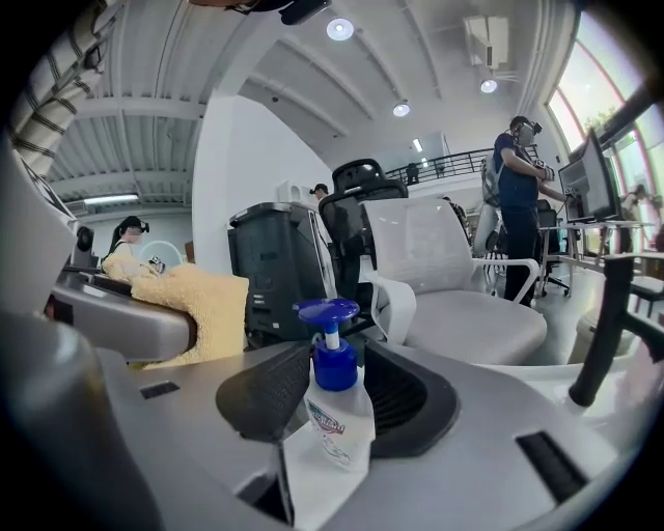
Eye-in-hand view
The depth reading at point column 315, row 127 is 456 centimetres.
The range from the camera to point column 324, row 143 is 514 centimetres.
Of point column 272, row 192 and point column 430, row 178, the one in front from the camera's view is point column 272, row 192.
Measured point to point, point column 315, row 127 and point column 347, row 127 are 116 centimetres apart.
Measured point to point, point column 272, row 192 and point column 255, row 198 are 33 centimetres apart.
